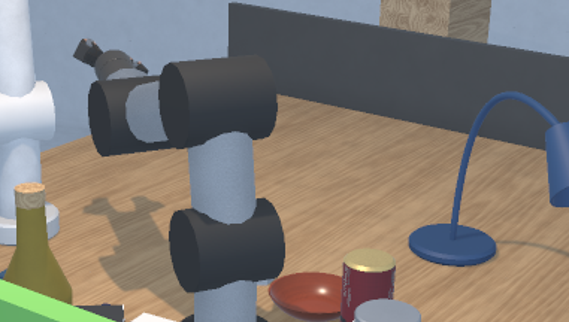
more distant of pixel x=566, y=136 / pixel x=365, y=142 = pixel x=365, y=142
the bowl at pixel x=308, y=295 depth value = 159 centimetres
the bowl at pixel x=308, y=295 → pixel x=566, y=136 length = 42 centimetres
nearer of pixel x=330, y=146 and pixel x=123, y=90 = pixel x=123, y=90
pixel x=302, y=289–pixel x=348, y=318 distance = 17 centimetres
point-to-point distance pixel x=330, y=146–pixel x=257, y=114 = 92 centimetres
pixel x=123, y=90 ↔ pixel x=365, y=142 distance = 86 centimetres
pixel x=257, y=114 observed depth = 132 centimetres
